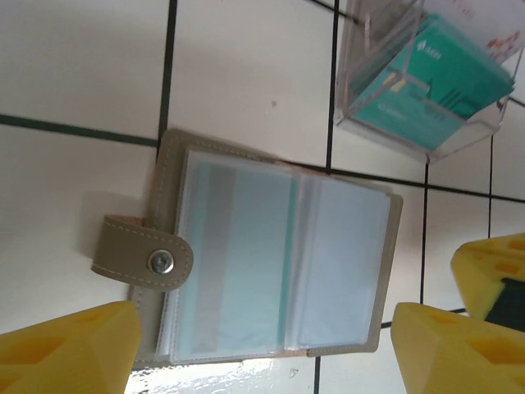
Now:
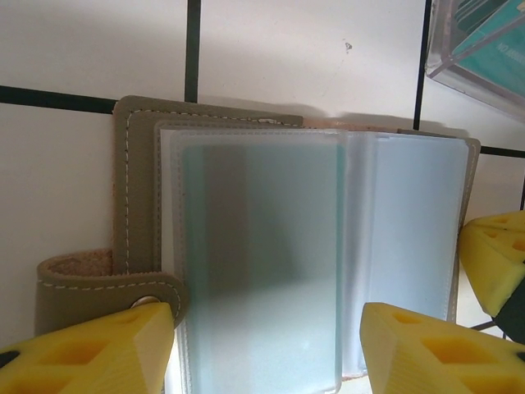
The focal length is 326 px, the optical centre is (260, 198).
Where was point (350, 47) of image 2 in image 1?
[275, 104]
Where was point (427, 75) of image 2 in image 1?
[335, 124]
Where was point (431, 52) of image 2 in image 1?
[336, 108]
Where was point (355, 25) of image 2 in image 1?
[279, 89]
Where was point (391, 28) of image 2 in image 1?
[306, 91]
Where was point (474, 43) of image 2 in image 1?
[361, 103]
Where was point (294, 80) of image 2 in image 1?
[235, 123]
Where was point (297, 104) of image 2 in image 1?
[237, 138]
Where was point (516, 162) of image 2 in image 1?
[414, 190]
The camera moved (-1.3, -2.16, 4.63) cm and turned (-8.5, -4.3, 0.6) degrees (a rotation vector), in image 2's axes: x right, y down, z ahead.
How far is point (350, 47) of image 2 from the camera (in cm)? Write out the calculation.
In image 1: (275, 104)
Lens distortion: small
Without the rotation = (275, 104) rotated by (8.5, 4.3, -0.6) degrees = (300, 48)
Parallax in x = 300 - 350 = -50 px
Pixels from centre = 300 - 260 = 40 px
Depth = (focal length * move right - pixels from centre * move ahead) / parallax = (326 * (-1.3) - 40 * 4.63) / (-50) = (-423.8 - 185.2) / (-50) = -609 / (-50) = 12.2 cm
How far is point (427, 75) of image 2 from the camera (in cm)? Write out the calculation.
In image 1: (335, 124)
Lens distortion: small
Without the rotation = (335, 124) rotated by (8.5, 4.3, -0.6) degrees = (364, 68)
Parallax in x = 364 - 427 = -63 px
Pixels from centre = 364 - 260 = 104 px
Depth = (focal length * move right - pixels from centre * move ahead) / parallax = (326 * (-1.3) - 104 * 4.63) / (-63) = (-423.8 - 481.52) / (-63) = -905.32 / (-63) = 14.4 cm
